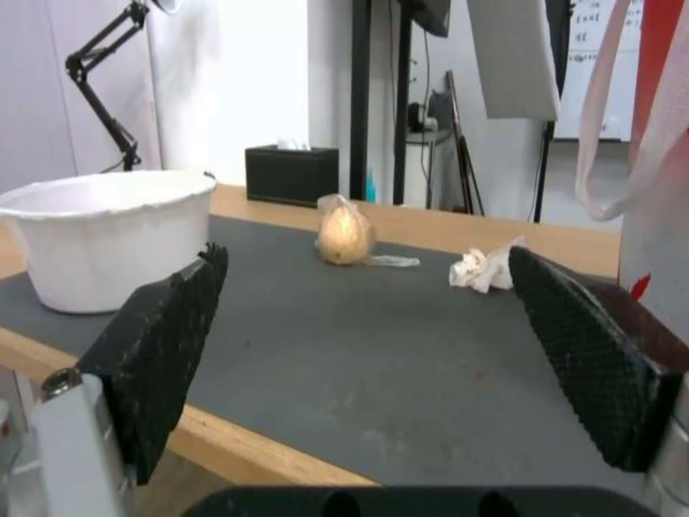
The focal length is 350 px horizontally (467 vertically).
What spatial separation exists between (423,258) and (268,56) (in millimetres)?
626

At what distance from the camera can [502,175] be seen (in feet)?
9.110

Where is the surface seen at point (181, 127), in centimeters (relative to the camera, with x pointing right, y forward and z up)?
(-50.5, 106.9, 30.1)

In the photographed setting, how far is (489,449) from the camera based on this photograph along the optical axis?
25.0 centimetres

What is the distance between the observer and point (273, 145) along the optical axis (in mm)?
925

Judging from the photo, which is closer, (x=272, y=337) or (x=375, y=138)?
(x=272, y=337)

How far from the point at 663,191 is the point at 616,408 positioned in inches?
10.00

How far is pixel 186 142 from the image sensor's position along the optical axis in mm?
1075

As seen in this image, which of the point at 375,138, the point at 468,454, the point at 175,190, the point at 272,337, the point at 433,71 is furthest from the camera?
the point at 433,71

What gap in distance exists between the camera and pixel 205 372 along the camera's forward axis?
1.052ft

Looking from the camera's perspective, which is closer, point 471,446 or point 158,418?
point 158,418

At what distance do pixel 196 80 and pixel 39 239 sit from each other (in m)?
0.765

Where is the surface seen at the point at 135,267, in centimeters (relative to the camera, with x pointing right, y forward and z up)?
(-23.4, 38.6, -0.8)

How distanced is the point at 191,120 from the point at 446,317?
93.9 cm

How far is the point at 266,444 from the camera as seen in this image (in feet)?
0.834

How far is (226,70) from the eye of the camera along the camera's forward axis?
965mm

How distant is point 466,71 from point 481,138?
40.6cm

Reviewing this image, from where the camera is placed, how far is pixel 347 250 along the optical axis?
20.04 inches

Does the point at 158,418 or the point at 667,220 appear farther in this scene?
the point at 667,220

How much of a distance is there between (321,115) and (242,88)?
8.67 inches

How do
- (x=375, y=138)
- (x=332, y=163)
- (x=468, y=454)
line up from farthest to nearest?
(x=375, y=138) > (x=332, y=163) > (x=468, y=454)

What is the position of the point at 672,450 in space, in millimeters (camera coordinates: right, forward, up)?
(67, 72, -30)

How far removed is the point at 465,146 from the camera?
8.552 feet
